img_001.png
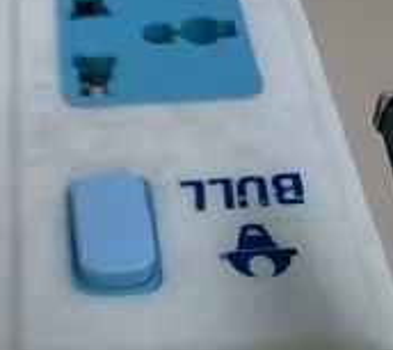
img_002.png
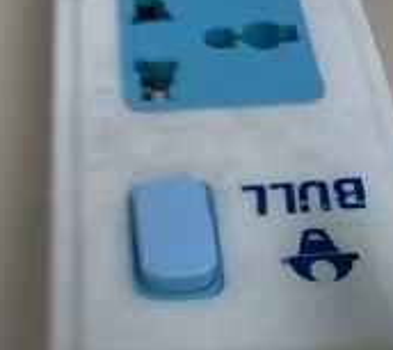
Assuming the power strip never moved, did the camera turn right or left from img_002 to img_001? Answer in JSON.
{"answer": "right"}
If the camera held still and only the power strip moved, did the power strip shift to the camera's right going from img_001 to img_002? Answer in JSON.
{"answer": "yes"}
